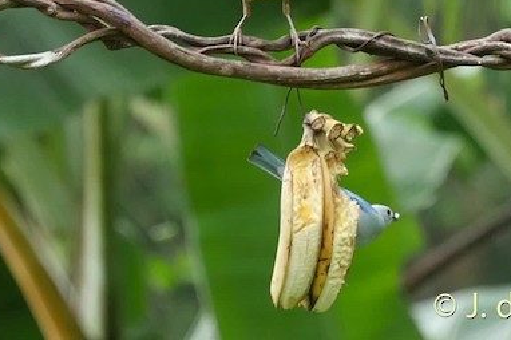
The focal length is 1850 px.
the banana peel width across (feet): 0.2
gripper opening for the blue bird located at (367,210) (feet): 0.2
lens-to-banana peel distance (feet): 5.5
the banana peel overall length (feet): 0.6
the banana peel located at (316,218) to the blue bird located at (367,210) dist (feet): 0.3
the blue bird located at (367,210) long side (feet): 0.5
